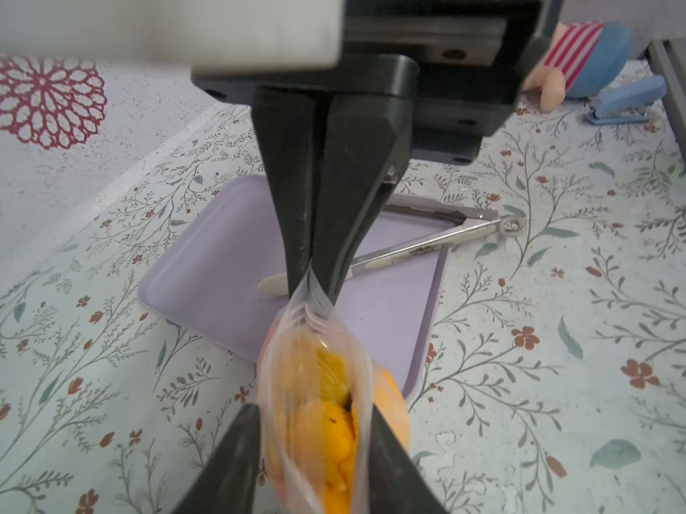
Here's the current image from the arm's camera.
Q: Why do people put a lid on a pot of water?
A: A lid traps heat, so the water boils sooner.
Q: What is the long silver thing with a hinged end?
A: It's a pair of metal tongs.
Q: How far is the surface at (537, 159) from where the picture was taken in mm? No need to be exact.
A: 347 mm
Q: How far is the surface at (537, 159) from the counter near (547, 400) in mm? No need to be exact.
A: 255 mm
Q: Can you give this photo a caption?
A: Gripper lifting a bag of orange items
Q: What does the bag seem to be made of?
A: Clear, thin plastic.
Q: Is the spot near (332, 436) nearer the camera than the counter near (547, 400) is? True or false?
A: true
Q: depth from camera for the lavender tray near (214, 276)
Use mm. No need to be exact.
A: 305 mm
